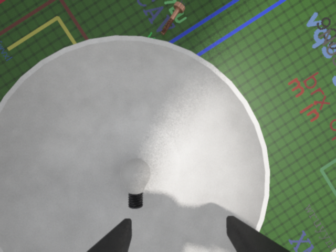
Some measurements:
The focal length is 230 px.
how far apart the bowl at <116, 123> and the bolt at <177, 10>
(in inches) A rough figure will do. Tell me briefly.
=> Going straight from the bowl at <116, 123> to the bolt at <177, 10> covers 4in.
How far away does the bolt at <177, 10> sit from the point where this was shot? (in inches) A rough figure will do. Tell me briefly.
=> The camera is separated from the bolt at <177, 10> by 7in.
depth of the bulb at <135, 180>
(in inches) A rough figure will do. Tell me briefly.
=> The bulb at <135, 180> sits 7in from the camera.
